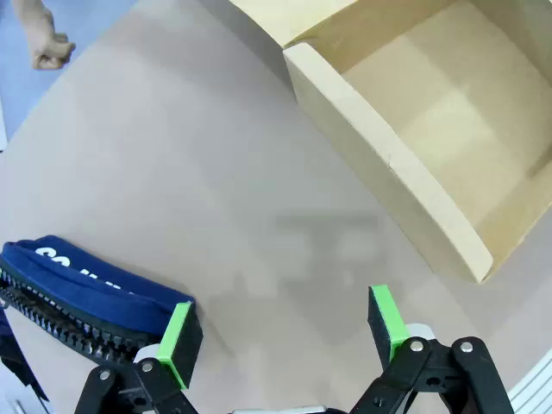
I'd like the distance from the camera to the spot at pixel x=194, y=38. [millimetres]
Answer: 287 mm
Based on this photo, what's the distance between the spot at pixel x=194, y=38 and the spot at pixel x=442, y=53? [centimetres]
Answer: 25.1 cm
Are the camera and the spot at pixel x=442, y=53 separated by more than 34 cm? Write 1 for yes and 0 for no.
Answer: 0
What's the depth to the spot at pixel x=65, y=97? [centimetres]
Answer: 30.9 cm
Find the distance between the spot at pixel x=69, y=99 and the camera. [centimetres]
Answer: 30.7 cm
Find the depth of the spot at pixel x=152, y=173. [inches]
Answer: 10.8 in
